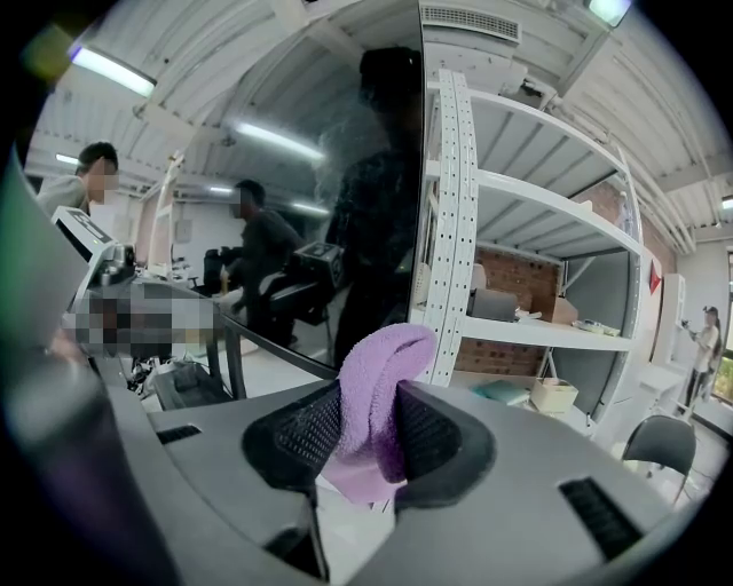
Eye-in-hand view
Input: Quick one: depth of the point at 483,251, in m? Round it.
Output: The point at 483,251 sits about 1.04 metres away.
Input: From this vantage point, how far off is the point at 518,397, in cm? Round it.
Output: Estimated at 56 centimetres.
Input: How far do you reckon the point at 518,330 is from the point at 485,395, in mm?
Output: ~522 millimetres
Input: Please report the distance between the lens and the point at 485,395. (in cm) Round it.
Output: Close to 69 centimetres.
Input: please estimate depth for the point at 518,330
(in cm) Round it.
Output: Around 40 centimetres.
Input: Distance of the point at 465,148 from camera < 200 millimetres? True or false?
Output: false
